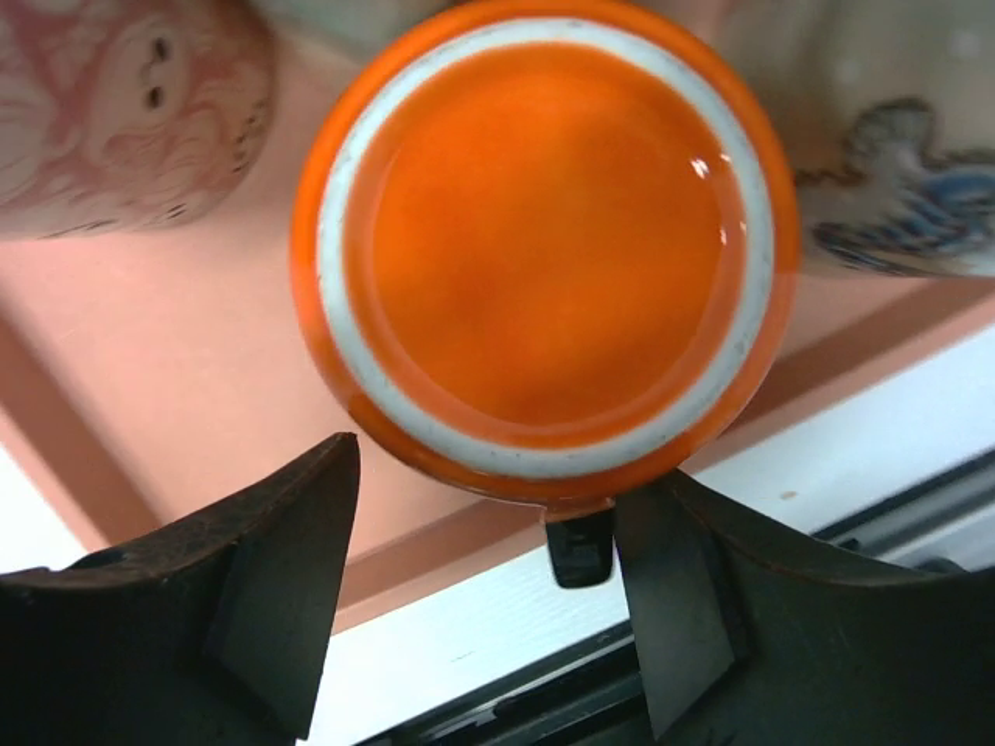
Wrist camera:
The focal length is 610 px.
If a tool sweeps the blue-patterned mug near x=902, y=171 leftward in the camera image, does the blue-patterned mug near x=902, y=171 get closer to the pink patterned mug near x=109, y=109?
yes
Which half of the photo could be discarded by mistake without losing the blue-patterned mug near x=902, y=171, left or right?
left
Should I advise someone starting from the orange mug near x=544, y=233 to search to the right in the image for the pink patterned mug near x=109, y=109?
no
